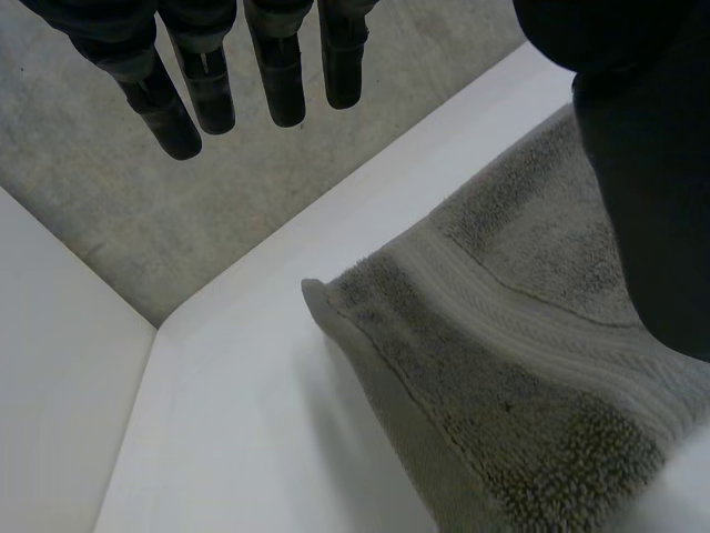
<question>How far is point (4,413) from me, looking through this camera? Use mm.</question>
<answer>The distance between the lens and point (4,413) is 329 millimeters.</answer>
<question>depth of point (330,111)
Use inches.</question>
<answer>Point (330,111) has a depth from the camera of 24.7 inches.</answer>
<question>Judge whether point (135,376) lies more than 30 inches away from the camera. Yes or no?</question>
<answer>No.</answer>
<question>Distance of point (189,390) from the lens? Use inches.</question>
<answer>The distance between the lens and point (189,390) is 16.2 inches.</answer>
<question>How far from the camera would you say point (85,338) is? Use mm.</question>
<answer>The depth of point (85,338) is 479 millimeters.</answer>
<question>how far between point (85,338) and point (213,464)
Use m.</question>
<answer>Going straight from point (85,338) to point (213,464) covers 0.274 meters.</answer>
